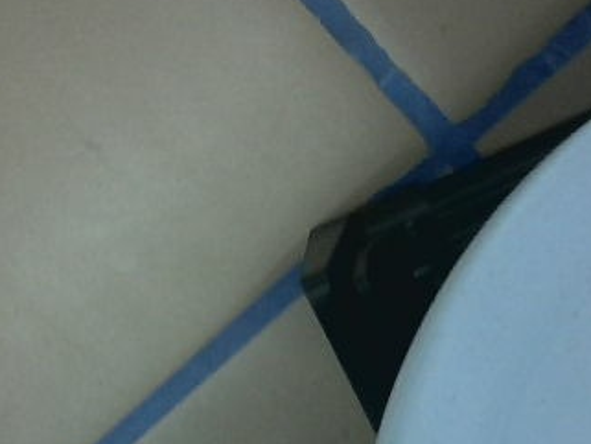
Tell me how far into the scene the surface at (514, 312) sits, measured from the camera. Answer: about 19.6 cm
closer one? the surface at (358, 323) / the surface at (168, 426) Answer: the surface at (358, 323)
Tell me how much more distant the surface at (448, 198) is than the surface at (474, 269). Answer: about 5.8 cm
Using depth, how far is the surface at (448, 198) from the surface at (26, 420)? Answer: about 18.0 cm
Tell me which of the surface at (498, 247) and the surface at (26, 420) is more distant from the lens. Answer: the surface at (26, 420)
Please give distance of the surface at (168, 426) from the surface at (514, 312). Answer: about 16.3 cm
